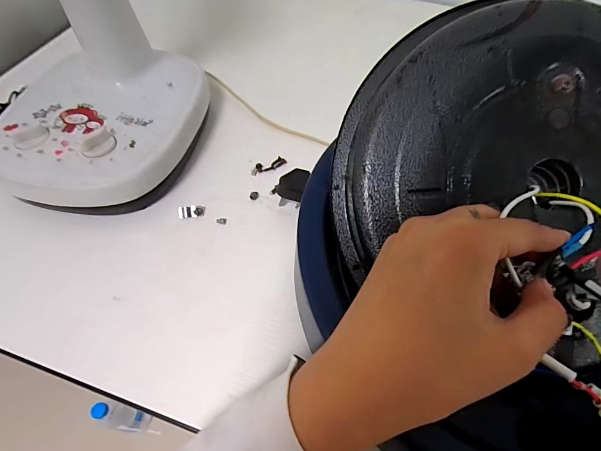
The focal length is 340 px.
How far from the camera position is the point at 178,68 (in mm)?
377

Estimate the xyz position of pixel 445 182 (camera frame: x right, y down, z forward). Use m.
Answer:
(0.091, -0.027, 0.212)

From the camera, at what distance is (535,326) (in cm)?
13.6

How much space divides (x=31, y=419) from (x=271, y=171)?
140.6 cm

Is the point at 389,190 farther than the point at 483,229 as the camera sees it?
Yes

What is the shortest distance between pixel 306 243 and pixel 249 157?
7.21 inches

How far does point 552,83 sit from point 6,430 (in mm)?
1598

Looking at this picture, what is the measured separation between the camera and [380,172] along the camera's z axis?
214 mm

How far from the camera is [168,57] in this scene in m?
0.381

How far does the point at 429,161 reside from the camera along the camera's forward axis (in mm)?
212

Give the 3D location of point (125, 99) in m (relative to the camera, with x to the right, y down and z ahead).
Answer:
(-0.176, -0.127, 0.343)

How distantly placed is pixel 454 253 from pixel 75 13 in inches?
14.84

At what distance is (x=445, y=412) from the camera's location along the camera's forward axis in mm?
126

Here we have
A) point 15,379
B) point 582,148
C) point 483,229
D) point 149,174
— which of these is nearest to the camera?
point 483,229

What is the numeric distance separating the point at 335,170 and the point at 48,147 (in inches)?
10.22

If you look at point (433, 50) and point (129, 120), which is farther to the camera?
point (129, 120)

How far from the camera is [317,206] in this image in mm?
232

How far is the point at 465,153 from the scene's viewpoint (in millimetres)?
212

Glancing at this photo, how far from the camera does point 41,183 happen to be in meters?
0.289

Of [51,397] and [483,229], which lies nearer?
[483,229]

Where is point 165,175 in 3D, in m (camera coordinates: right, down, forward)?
(-0.128, -0.047, 0.324)

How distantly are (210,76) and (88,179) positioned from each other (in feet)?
0.685

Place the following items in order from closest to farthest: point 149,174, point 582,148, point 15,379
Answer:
point 582,148 < point 149,174 < point 15,379
